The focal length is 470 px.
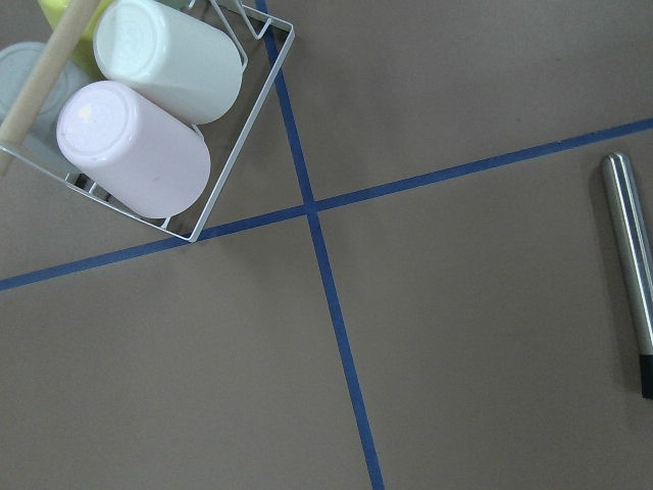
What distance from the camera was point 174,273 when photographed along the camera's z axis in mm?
431

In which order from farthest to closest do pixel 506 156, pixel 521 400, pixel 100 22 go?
pixel 506 156 > pixel 521 400 > pixel 100 22

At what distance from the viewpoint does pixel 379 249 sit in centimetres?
42.4

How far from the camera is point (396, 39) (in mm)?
452

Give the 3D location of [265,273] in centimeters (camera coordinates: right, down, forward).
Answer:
(-5.5, 2.3, 42.6)

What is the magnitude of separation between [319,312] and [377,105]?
0.20m

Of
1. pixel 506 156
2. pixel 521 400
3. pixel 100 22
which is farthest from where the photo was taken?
pixel 506 156

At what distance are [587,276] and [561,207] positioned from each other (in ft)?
0.21

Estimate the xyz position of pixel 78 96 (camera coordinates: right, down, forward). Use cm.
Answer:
(-15.0, -9.1, 28.5)

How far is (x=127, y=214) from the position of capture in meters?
0.43

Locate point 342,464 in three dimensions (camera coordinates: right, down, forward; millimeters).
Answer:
(13, 183, 399)

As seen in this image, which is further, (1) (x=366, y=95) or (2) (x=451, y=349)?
(1) (x=366, y=95)

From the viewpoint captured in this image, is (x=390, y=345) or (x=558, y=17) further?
(x=558, y=17)

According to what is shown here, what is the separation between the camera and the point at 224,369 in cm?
41.6

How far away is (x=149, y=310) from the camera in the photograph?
16.81 inches

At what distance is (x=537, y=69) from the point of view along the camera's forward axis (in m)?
0.44

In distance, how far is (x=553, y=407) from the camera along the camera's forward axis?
15.64 inches

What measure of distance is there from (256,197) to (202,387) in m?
0.17

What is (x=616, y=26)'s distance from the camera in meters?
0.44

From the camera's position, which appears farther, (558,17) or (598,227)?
(558,17)

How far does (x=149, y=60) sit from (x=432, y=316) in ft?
0.96

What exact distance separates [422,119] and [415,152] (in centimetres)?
3.2

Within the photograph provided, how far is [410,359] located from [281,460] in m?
0.14
